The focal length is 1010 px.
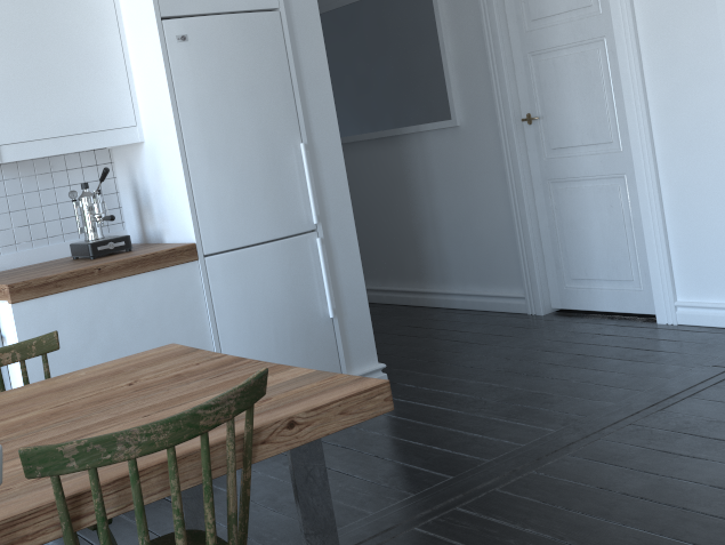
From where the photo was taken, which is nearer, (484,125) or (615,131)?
(615,131)

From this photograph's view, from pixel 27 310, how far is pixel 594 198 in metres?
3.04

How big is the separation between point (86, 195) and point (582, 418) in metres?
2.25

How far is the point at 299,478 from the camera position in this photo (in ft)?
6.94

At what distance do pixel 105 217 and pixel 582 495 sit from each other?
7.28ft

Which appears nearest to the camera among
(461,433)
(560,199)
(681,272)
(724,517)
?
(724,517)

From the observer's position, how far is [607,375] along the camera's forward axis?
4.41 metres

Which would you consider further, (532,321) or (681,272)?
(532,321)

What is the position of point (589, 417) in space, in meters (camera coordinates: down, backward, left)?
(0.55, -3.89, -0.87)

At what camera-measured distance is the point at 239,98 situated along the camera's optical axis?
4.23 metres

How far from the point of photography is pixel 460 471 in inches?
140

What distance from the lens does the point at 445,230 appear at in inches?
251

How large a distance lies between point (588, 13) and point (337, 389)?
3690 millimetres

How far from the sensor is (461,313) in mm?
6262

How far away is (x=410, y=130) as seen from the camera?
6.39m

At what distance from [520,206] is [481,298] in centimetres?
74

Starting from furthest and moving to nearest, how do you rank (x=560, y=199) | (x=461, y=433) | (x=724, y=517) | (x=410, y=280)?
(x=410, y=280)
(x=560, y=199)
(x=461, y=433)
(x=724, y=517)

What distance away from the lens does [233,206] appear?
4.24m

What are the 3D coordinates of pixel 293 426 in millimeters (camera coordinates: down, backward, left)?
(290, -1929, 130)

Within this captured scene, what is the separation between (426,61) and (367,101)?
69cm

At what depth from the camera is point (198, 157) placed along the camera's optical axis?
415cm

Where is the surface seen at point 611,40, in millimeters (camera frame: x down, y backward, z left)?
(-1186, -5077, -1274)

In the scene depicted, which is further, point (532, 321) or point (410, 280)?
point (410, 280)
